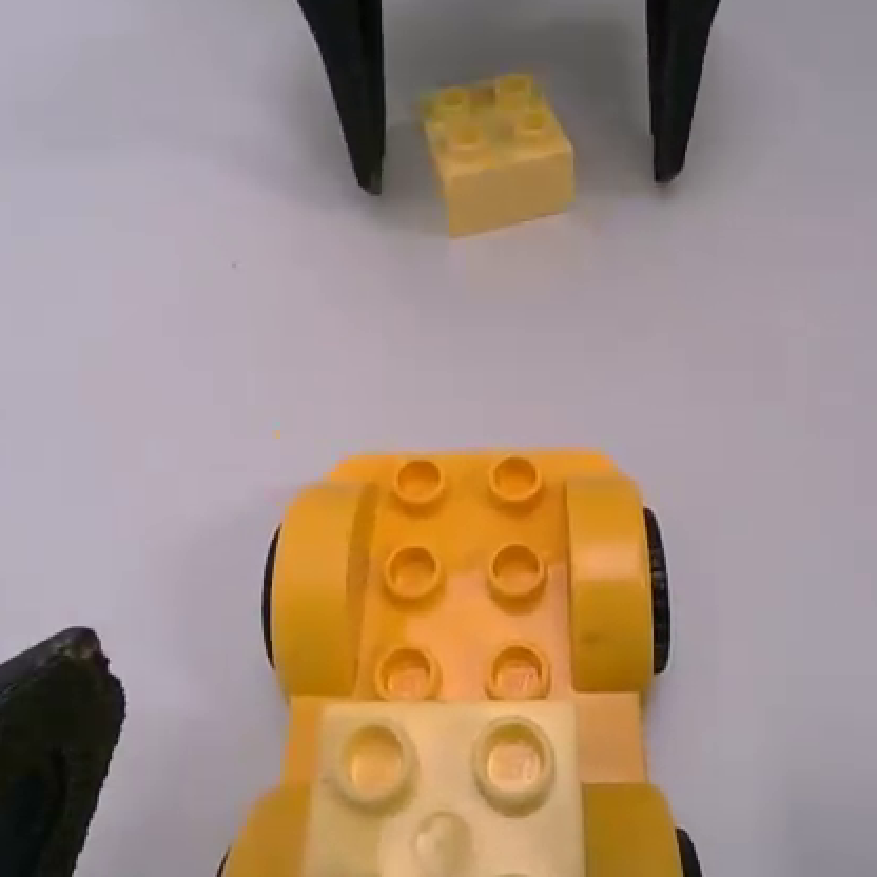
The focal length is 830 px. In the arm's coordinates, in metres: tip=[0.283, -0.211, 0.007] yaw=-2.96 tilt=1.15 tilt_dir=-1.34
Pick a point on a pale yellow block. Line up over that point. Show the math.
Pale yellow block: pixel (429, 787)
Going straight down, the gripper lands at: (511, 698)
Error right in the picture: about -0.010 m
Error up in the picture: about -0.009 m
Picture right, in the arm's axes = (cos(yaw), sin(yaw)) = (cos(-2.96), sin(-2.96)) = (-0.984, -0.181)
Picture up, in the arm's axes = (-sin(yaw), cos(yaw)) = (0.181, -0.984)
Move = error right * picture right + error up * picture up = -0.010 * (-0.984, -0.181) + (-0.009) * (0.181, -0.984) = (0.008, 0.011) m
Target = tip + move = (0.283, -0.211) + (0.008, 0.011) = (0.291, -0.200) m
Distance to move = sqrt(0.008^2 + 0.011^2) = 0.014 m
Lined up before moving (within 0.02 m)? 0.014 < 0.02, so yes
